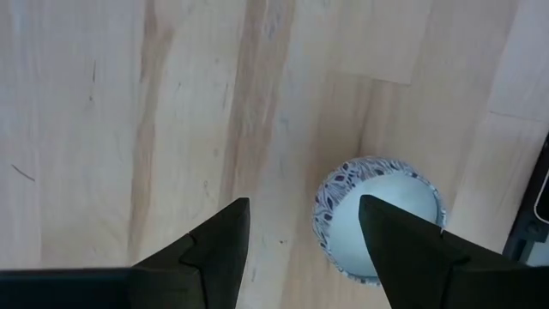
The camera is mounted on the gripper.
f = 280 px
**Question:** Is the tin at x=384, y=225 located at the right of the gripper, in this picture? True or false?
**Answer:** True.

